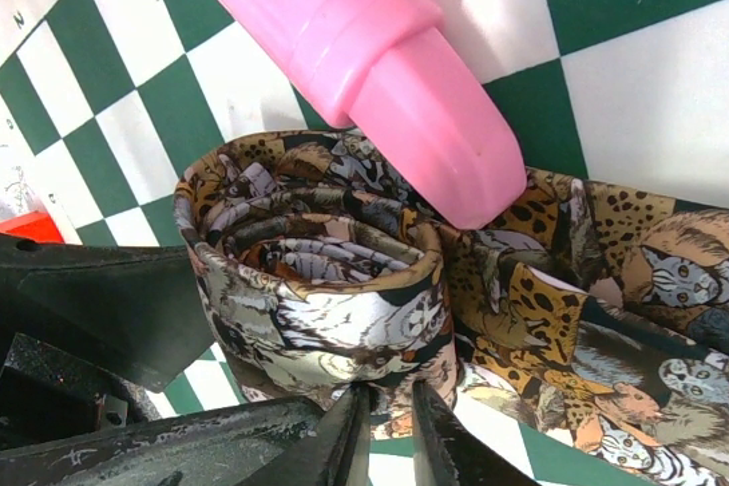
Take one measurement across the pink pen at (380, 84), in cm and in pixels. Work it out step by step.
Real span ≈ 2.7 cm
Edge pixels: (334, 125), (439, 32)
Span in pixels = √((439 − 334)² + (125 − 32)²) = 140 px
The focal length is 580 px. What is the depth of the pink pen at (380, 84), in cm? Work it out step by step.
Depth = focal length × real span / span in pixels = 580 × 2.7 / 140 = 11.2 cm
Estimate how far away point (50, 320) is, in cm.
18.3
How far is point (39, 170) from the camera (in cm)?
27.9
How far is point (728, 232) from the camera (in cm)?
10.1
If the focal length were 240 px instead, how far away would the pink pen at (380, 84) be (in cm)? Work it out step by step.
Depth = focal length × real span / span in pixels = 240 × 2.7 / 140 = 4.6 cm
